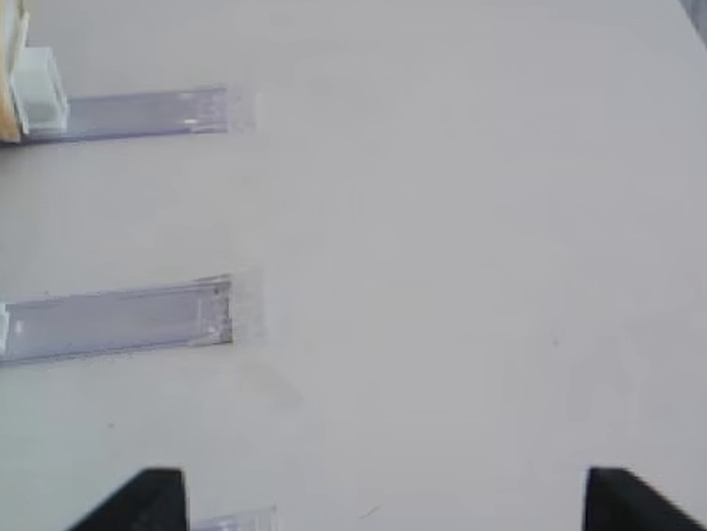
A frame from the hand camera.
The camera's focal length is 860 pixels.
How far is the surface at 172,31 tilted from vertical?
~90 deg
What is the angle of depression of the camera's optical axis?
~48 deg
